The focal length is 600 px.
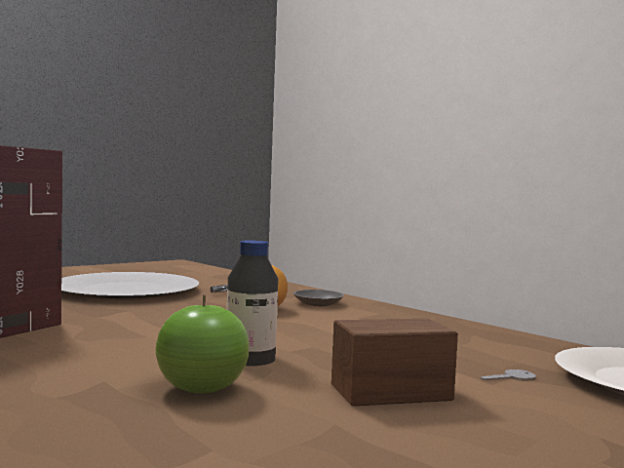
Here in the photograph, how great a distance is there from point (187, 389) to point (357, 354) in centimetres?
14.8

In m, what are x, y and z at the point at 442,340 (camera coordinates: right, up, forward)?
(0.114, -0.094, 0.525)

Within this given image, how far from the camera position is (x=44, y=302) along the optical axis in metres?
0.720

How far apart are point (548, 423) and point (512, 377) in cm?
11.6

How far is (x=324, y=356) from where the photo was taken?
2.155 ft

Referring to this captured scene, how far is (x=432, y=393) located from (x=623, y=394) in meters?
0.193

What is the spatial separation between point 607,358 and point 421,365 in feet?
0.891

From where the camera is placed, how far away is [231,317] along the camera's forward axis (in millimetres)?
521

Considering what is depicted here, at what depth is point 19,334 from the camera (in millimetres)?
689

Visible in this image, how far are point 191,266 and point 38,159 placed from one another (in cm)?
64.7

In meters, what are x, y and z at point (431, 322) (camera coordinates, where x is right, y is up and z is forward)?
(0.112, -0.083, 0.563)

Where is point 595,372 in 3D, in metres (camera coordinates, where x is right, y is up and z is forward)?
(0.293, -0.144, 0.626)

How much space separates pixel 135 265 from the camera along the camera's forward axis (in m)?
1.301

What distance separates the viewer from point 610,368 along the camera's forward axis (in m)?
0.648

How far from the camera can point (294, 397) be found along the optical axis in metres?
0.524

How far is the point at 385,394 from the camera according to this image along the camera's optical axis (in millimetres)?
515

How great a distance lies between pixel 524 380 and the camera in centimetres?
60.1
